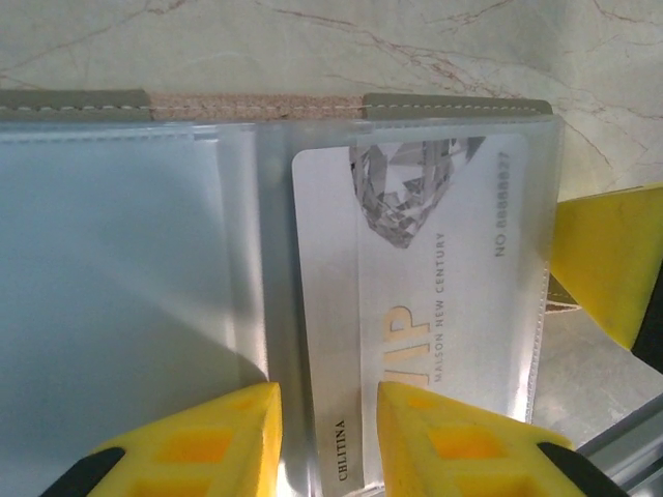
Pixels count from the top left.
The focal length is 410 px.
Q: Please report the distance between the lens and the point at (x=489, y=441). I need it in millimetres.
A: 68 millimetres
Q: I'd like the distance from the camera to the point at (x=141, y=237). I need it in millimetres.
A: 74 millimetres
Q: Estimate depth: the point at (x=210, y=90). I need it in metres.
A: 0.080 metres
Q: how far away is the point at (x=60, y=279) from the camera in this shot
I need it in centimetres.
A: 7.1 centimetres
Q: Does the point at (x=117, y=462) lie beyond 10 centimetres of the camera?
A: no
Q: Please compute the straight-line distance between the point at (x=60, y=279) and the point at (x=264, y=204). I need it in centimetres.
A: 3.9 centimetres
